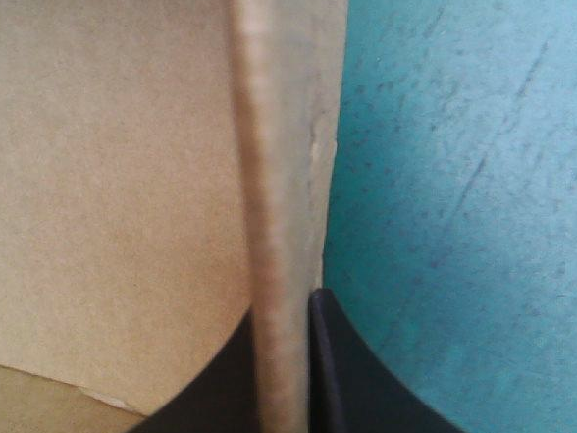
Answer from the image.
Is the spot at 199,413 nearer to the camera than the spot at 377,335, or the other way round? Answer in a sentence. Depth-wise, of the spot at 377,335 and the spot at 199,413, the nearer is the spot at 199,413.
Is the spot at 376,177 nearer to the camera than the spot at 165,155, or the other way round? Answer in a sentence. Depth-wise, of the spot at 165,155 and the spot at 376,177, the nearer is the spot at 165,155.
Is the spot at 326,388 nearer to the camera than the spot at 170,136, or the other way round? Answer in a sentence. Depth-wise, of the spot at 170,136 and the spot at 326,388, the nearer is the spot at 326,388.
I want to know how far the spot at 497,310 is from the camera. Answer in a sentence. Along the camera's viewing axis, the spot at 497,310 is 8.2 inches out.
